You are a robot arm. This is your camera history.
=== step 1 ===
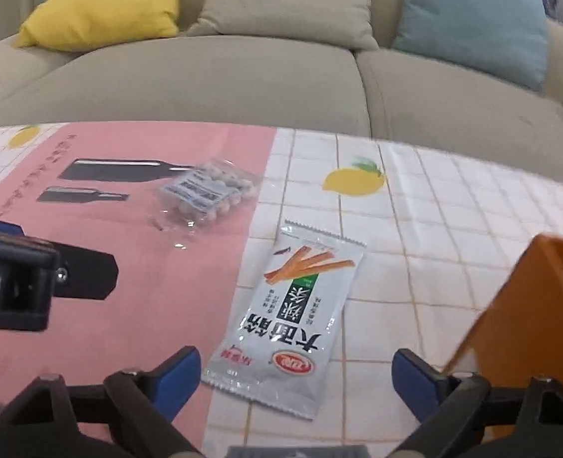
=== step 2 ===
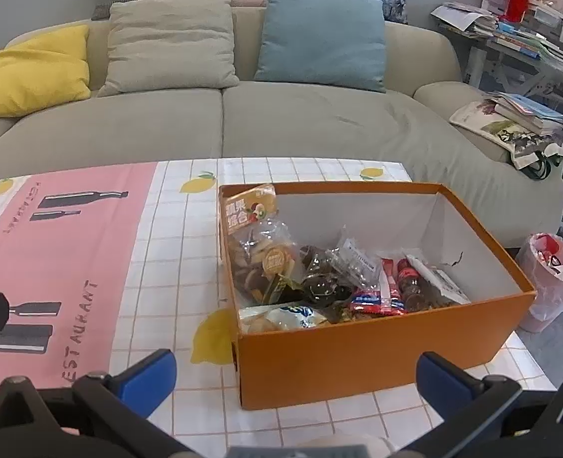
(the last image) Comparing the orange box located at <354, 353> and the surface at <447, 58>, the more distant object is the surface at <447, 58>.
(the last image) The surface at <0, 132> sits 89.0 cm from the camera.
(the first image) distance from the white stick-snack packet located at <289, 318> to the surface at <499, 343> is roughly 11.8 cm
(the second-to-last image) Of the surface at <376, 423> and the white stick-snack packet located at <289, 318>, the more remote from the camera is the white stick-snack packet located at <289, 318>.
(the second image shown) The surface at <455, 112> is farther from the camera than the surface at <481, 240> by 74.3 cm.
